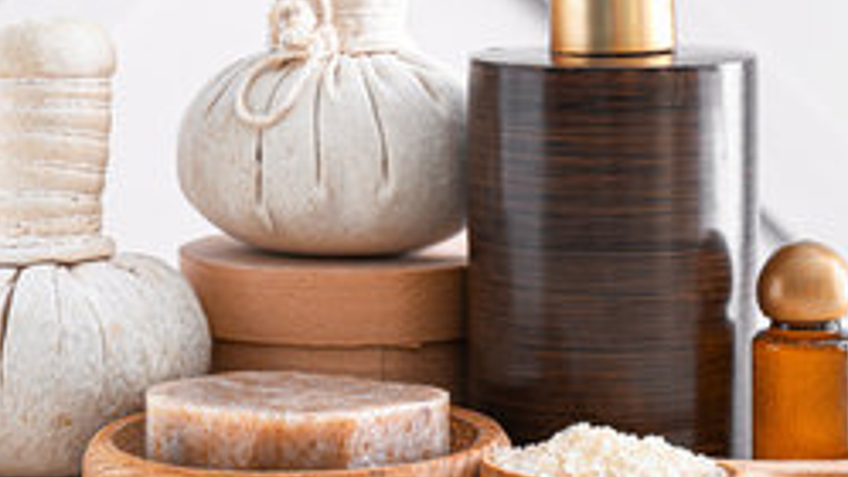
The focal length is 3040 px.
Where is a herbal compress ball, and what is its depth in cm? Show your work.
Location: (42, 281)
Edges: (25, 475), (66, 25)
Size in the image = √((66 − 25)² + (475 − 25)²) = 452 px
Real size ≈ 12.4 cm
Depth = focal length × real size ÷ size in the image = 3040 × 12.4 ÷ 452 = 83.4 cm
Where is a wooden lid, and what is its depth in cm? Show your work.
Location: (328, 294)
Edges: (189, 281), (464, 304)
Size in the image = √((464 − 189)² + (304 − 281)²) = 276 px
Real size ≈ 7.7 cm
Depth = focal length × real size ÷ size in the image = 3040 × 7.7 ÷ 276 = 84.8 cm
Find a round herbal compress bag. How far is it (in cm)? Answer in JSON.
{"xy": [335, 63], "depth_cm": 86.2}
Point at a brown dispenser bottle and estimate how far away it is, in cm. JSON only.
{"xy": [611, 189], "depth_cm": 81.0}
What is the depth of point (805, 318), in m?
0.81
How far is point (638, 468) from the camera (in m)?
0.77
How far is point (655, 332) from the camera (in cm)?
81.4
